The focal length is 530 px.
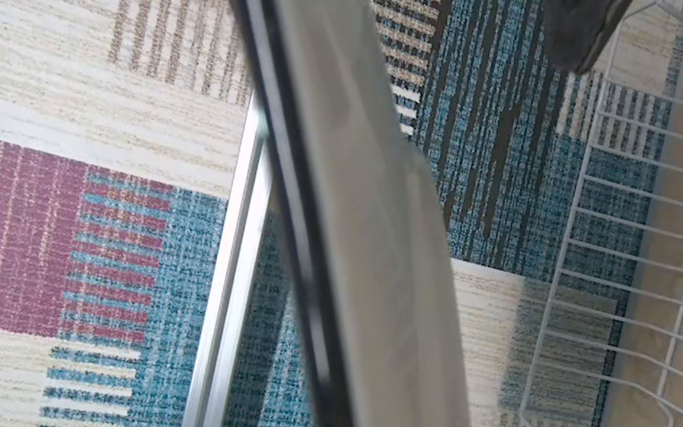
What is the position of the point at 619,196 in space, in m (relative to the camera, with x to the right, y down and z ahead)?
(0.294, -0.018, 0.526)

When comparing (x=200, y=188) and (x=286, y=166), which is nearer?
(x=286, y=166)

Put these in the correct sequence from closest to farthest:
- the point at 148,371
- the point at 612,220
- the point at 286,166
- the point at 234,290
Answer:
the point at 286,166
the point at 234,290
the point at 148,371
the point at 612,220

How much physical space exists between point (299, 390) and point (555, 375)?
0.855 feet

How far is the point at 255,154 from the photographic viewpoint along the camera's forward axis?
0.451 metres

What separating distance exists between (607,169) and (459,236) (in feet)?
0.575

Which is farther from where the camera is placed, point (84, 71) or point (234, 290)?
point (84, 71)

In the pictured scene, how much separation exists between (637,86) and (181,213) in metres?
0.462

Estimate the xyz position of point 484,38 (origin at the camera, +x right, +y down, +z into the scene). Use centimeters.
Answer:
(14.2, -15.7, 52.4)

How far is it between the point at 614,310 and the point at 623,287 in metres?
0.046

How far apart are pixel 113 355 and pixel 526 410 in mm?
383

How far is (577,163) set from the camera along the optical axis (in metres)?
0.525

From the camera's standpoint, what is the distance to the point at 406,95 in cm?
51.5

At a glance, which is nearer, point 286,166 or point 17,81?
point 286,166

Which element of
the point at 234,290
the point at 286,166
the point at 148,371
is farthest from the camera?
the point at 148,371

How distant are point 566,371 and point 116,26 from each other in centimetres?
49.8

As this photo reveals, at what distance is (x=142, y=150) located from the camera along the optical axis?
0.483 meters

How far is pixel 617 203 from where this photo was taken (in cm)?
52.4

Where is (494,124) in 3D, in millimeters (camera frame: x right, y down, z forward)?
(152, -81, 521)

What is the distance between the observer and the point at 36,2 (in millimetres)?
477

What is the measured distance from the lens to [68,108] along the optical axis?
1.564 ft

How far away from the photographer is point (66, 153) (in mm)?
475

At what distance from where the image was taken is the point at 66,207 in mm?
473
